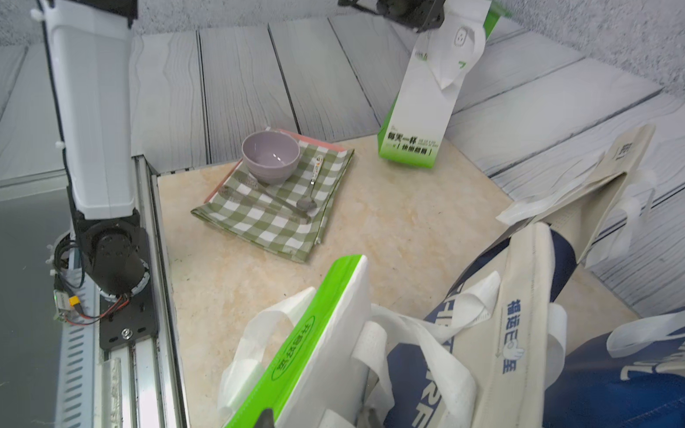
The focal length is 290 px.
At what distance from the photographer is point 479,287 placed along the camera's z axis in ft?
0.760

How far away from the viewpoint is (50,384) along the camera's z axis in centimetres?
31.7

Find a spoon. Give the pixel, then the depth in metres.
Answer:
(307, 204), 0.546 metres

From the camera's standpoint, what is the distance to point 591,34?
1.816 ft

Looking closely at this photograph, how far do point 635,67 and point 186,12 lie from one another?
28.77 inches

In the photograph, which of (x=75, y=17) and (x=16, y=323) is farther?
(x=16, y=323)

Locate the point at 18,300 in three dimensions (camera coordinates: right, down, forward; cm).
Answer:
(-46.7, 11.5, 37.6)

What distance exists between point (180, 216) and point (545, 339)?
541 mm

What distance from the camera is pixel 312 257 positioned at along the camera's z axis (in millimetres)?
490

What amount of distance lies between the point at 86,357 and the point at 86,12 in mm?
365

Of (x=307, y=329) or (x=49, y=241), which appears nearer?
(x=307, y=329)

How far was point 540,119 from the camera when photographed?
0.624 metres

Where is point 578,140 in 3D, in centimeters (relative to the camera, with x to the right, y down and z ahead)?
(41.6, -11.8, 57.5)

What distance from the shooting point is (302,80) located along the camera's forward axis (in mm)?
672

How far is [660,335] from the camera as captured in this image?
31.1 cm

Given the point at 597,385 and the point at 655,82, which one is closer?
the point at 597,385

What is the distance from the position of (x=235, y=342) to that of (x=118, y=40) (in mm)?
336

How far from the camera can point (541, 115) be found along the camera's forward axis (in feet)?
2.041
